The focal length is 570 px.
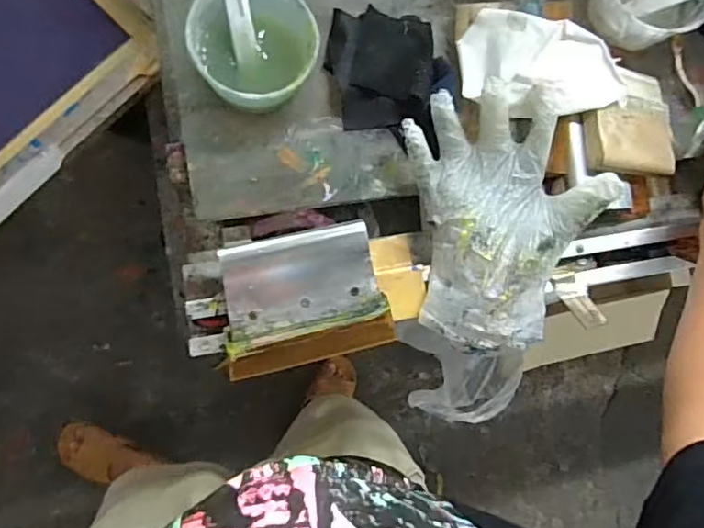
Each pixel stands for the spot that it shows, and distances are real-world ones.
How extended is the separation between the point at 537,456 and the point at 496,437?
12.2 centimetres

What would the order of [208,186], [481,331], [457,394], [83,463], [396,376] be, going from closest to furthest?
[481,331], [208,186], [457,394], [83,463], [396,376]

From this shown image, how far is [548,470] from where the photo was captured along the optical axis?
4.876 ft

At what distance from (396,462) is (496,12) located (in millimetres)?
507

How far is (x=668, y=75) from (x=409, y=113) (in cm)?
34.2

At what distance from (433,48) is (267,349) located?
0.37 meters

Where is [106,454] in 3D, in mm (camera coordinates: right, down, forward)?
(-535, 418, 1301)

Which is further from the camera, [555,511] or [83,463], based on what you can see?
[555,511]

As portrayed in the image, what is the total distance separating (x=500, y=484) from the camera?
1473 mm

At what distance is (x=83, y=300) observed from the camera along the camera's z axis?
55.06 inches

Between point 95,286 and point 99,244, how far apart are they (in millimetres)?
102

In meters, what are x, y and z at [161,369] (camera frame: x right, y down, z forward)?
(-0.466, 0.260, 1.445)

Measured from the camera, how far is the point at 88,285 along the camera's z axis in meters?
1.40

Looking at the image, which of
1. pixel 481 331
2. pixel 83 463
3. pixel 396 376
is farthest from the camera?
pixel 396 376

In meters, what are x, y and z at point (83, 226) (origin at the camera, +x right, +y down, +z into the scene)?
(-0.628, -0.089, 1.386)

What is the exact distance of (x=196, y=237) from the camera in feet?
2.03

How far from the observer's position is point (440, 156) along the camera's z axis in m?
0.58

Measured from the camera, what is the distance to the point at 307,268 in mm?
537

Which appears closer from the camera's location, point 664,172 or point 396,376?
point 664,172

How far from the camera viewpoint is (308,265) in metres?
0.54

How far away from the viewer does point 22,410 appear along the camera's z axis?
1339 mm

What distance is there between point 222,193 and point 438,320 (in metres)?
0.25
